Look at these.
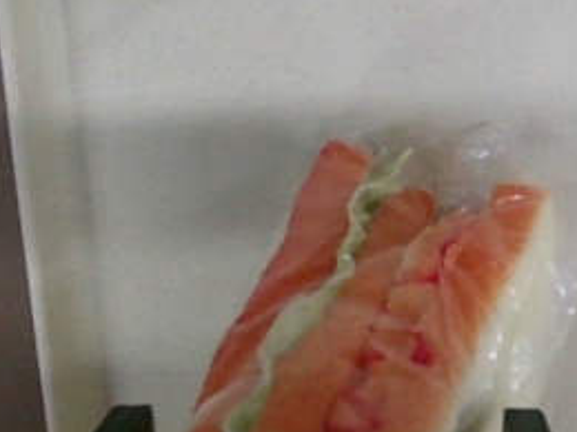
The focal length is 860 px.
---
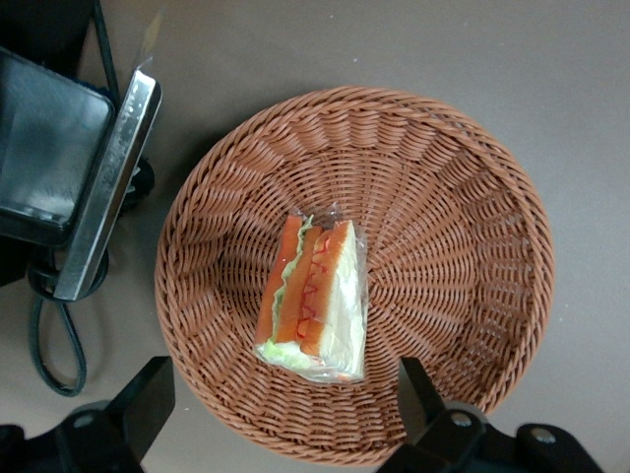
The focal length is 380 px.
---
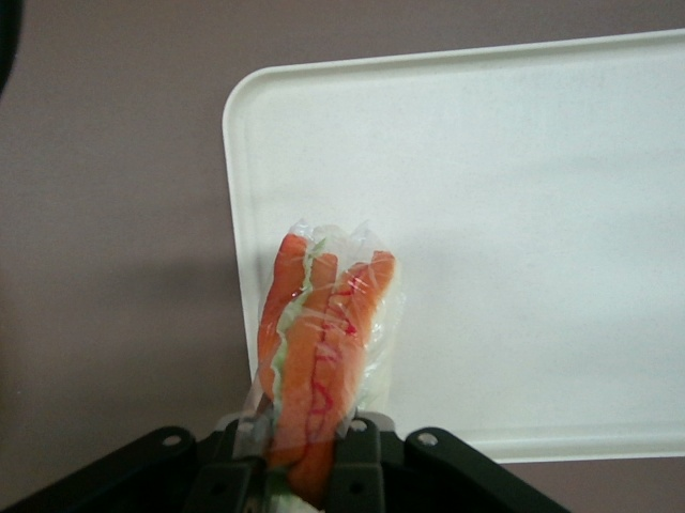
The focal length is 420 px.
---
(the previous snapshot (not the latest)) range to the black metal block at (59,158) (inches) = 10
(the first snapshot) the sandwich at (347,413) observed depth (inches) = 5
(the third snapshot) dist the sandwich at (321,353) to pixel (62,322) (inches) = 10
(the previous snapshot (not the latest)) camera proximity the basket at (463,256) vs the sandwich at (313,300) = sandwich
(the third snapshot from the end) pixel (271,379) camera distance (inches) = 6
